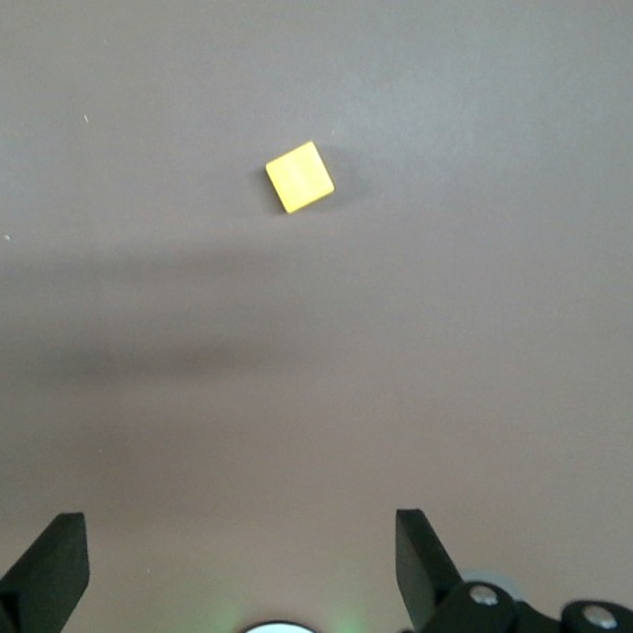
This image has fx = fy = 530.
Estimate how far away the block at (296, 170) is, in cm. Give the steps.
True size ≈ 5.2 cm
Edges: (287, 152), (312, 202)
Apparent size = √((312 - 287)² + (202 - 152)²) = 56 px
Distance = focal length × true size / apparent size = 530 × 5.2 / 56 = 49.2 cm
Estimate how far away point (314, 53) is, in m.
0.50
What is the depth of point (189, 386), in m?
0.60
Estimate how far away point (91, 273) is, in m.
0.57
